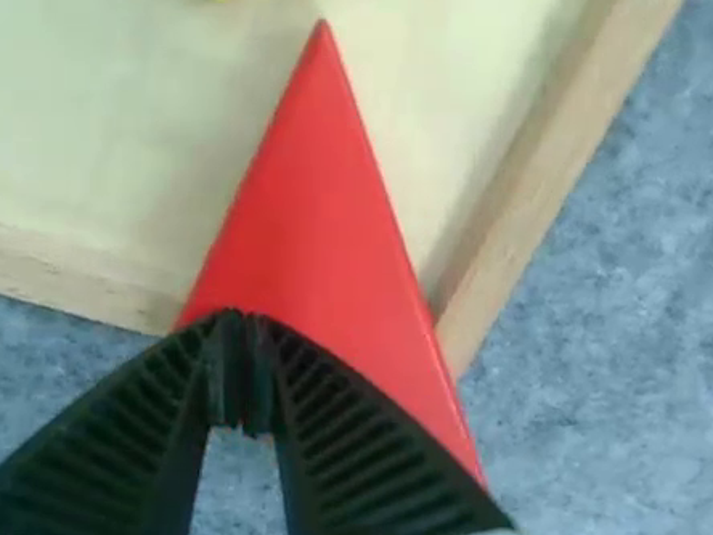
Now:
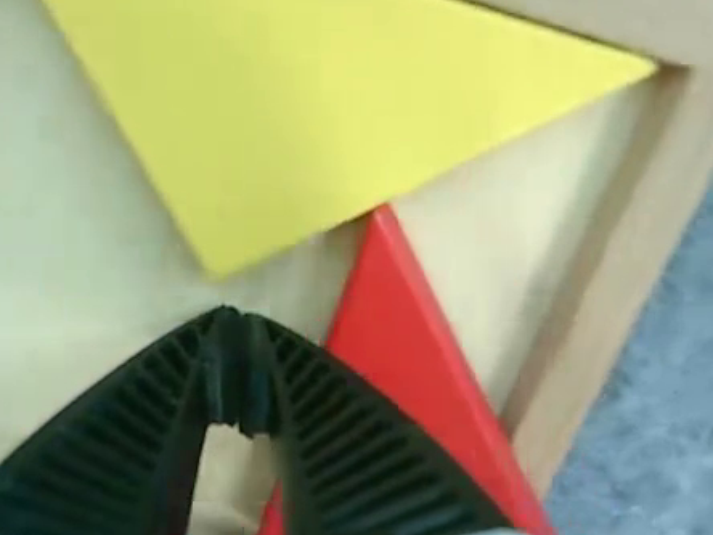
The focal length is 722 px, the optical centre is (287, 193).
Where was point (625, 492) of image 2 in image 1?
[613, 254]
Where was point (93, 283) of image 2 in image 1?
[81, 10]
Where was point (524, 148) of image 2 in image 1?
out of view
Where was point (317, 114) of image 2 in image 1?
out of view
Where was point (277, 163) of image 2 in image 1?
out of view
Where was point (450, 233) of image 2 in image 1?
out of view
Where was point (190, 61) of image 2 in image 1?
out of view
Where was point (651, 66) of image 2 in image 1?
out of view
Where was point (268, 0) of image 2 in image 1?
out of view
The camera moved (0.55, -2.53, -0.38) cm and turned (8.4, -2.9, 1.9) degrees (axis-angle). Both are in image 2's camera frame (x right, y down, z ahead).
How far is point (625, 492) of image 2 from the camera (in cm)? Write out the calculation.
Match in image 1: (613, 254)
Lens distortion: small
Without the rotation = (613, 254) rotated by (-8.4, 2.9, -1.9) degrees = (670, 354)
Disparity in y = 354 - 492 = -138 px
Pixels from centre = 354 - 193 = 161 px
Depth = (focal length * move down - pixels from centre * move ahead) / disparity = (722 * (-2.53) - 161 * (-0.38)) / (-138) = (-1826.66 - (-61.18)) / (-138) = -1765.48 / (-138) = 12.8 cm
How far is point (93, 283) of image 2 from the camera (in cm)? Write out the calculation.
Match in image 1: (81, 10)
Lens distortion: small
Without the rotation = (81, 10) rotated by (-8.4, 2.9, -1.9) degrees = (121, 127)
Disparity in y = 127 - 283 = -156 px
Pixels from centre = 127 - 193 = -66 px
Depth = (focal length * move down - pixels from centre * move ahead) / disparity = (722 * (-2.53) - (-66) * (-0.38)) / (-156) = (-1826.66 - 25.08) / (-156) = -1851.74 / (-156) = 11.9 cm
